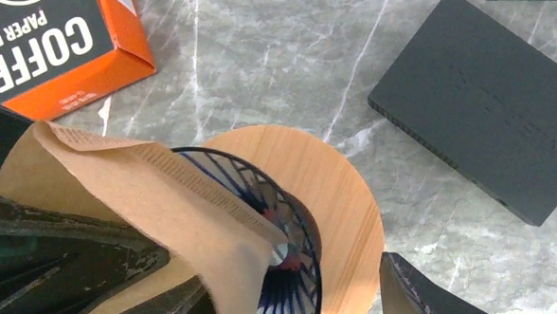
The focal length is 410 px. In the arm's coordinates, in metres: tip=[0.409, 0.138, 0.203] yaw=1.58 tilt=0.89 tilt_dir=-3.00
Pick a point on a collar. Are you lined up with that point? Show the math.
Collar: at (347, 211)
Going straight down, the gripper lands at: (335, 248)
Offset right in the picture ≈ 0.006 m
Offset up in the picture ≈ 0.018 m
Picture right, in the arm's axes = (cos(yaw), sin(yaw)) = (cos(1.58), sin(1.58)) = (-0.009, 1.000)
Picture up, in the arm's axes = (-sin(yaw), cos(yaw)) = (-1.000, -0.009)
Move = offset right * picture right + offset up * picture up = 0.006 * (-0.009, 1.000) + 0.018 * (-1.000, -0.009) = (-0.018, 0.006) m
Goal = tip + move = (0.409, 0.138) + (-0.018, 0.006) = (0.391, 0.144) m
Length of the move = sqrt((-0.018)^2 + 0.006^2) = 0.019 m
Lined up (within 0.02 m)? 0.019 < 0.02, so yes
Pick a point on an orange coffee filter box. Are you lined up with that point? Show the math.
Orange coffee filter box: at (44, 40)
Going straight down, the gripper lands at: (335, 248)
Offset right in the picture ≈ -0.242 m
Offset up in the picture ≈ 0.151 m
Picture right, in the arm's axes = (cos(yaw), sin(yaw)) = (cos(1.58), sin(1.58)) = (-0.009, 1.000)
Picture up, in the arm's axes = (-sin(yaw), cos(yaw)) = (-1.000, -0.009)
Move = offset right * picture right + offset up * picture up = -0.242 * (-0.009, 1.000) + 0.151 * (-1.000, -0.009) = (-0.149, -0.243) m
Goal = tip + move = (0.409, 0.138) + (-0.149, -0.243) = (0.260, -0.105) m
Length of the move = sqrt((-0.149)^2 + (-0.243)^2) = 0.285 m
Lined up (within 0.02 m)? 0.285 >= 0.02, so no
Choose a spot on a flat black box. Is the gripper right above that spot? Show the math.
Flat black box: at (498, 106)
Going straight down, the gripper lands at: (335, 248)
Offset right in the picture ≈ 0.102 m
Offset up in the picture ≈ 0.093 m
Picture right, in the arm's axes = (cos(yaw), sin(yaw)) = (cos(1.58), sin(1.58)) = (-0.009, 1.000)
Picture up, in the arm's axes = (-sin(yaw), cos(yaw)) = (-1.000, -0.009)
Move = offset right * picture right + offset up * picture up = 0.102 * (-0.009, 1.000) + 0.093 * (-1.000, -0.009) = (-0.094, 0.101) m
Goal = tip + move = (0.409, 0.138) + (-0.094, 0.101) = (0.315, 0.239) m
Length of the move = sqrt((-0.094)^2 + 0.101^2) = 0.138 m
Lined up (within 0.02 m)? 0.138 >= 0.02, so no
